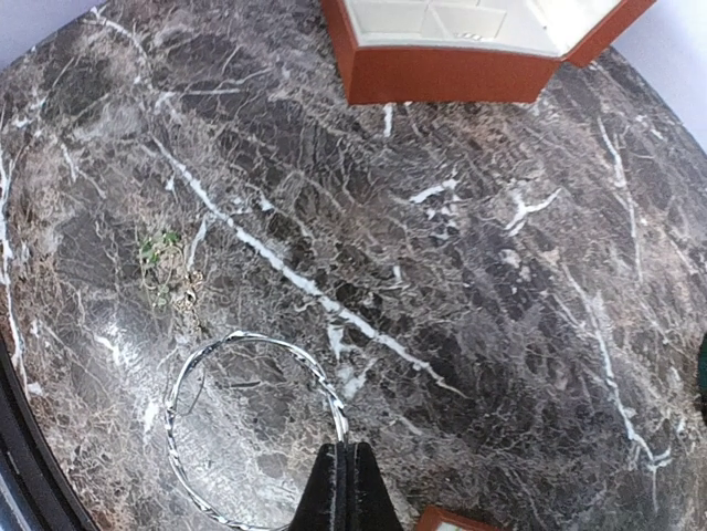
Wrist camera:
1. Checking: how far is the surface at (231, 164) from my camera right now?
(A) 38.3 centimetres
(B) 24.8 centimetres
B
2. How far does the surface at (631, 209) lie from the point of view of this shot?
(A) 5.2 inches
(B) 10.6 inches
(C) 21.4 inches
B
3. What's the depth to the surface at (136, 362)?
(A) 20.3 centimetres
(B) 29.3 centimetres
A
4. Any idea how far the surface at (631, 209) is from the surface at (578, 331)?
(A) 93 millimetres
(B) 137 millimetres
B
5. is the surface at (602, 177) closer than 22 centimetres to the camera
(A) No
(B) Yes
A
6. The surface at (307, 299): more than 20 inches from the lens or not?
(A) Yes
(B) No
B
